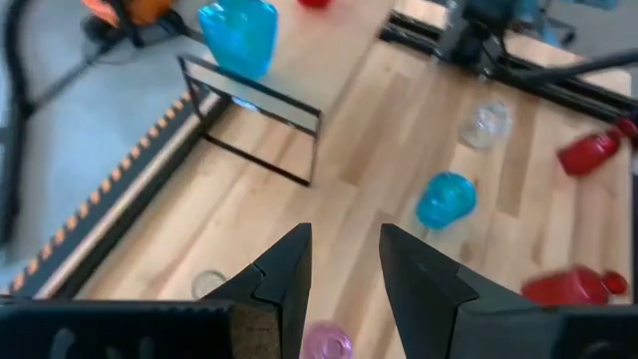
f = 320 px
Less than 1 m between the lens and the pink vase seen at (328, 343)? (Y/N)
Y
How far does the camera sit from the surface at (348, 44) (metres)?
Its depth is about 0.489 m.
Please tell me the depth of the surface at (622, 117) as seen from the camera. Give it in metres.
Estimated at 0.646 m.
